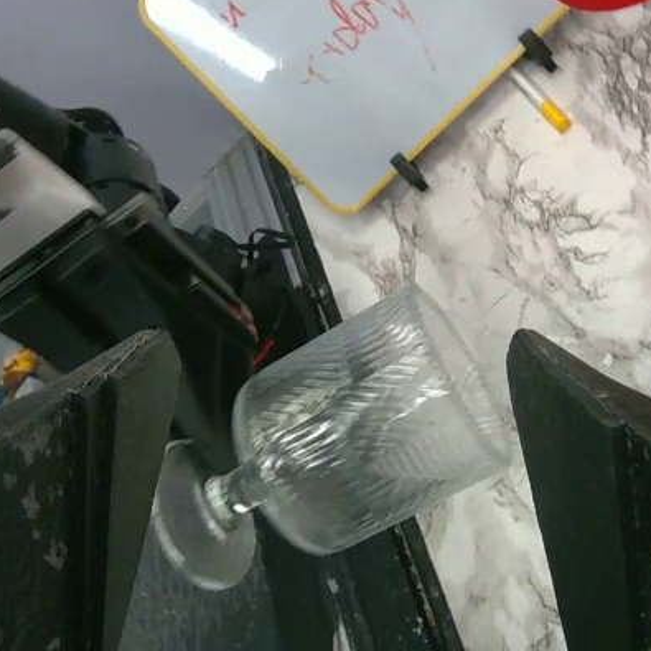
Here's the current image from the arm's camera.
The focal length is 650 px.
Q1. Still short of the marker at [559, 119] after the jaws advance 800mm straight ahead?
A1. nope

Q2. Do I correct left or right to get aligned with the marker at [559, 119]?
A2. right

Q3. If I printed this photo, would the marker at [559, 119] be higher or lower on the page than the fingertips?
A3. higher

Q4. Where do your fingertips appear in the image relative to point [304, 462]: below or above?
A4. above

